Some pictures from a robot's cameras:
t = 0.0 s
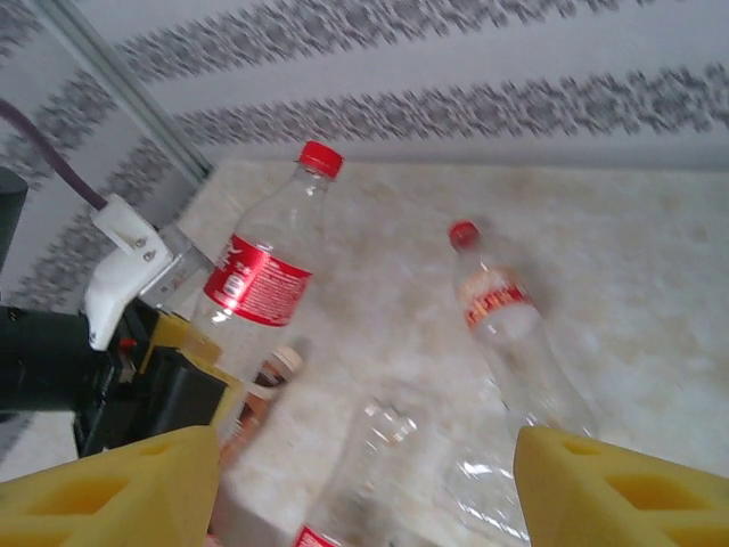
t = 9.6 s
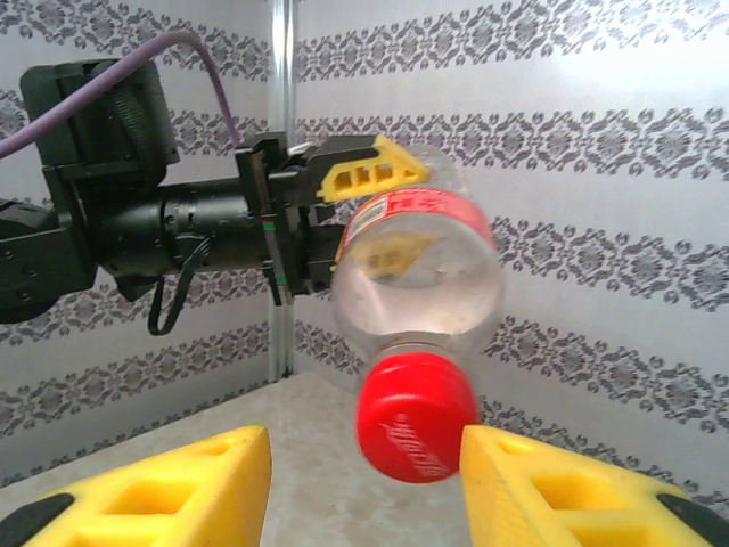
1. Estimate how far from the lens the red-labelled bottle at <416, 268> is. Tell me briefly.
The camera sees the red-labelled bottle at <416, 268> at a depth of 15.3 cm.
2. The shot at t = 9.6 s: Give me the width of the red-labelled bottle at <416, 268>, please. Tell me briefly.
The red-labelled bottle at <416, 268> measures 5.6 cm across.
